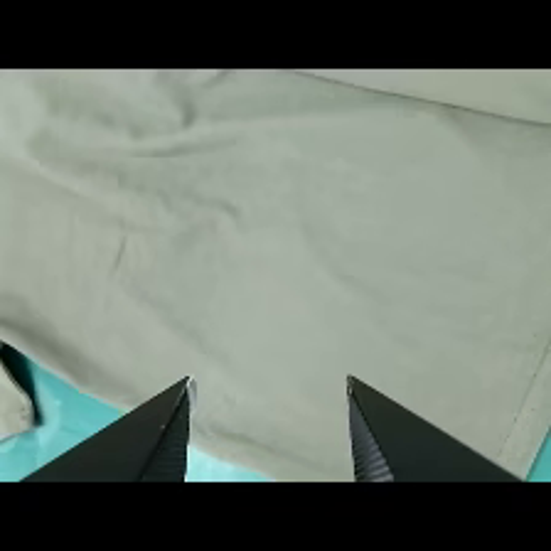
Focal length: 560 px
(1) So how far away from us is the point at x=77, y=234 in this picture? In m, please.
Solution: 0.470 metres.
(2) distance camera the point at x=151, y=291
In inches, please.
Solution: 17.8 inches.
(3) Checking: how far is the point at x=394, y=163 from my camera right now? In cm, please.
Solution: 37.8 centimetres.
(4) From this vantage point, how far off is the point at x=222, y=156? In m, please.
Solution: 0.420 metres.
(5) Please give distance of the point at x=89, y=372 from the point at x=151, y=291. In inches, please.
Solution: 3.7 inches.
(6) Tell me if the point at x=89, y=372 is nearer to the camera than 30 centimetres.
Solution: No.
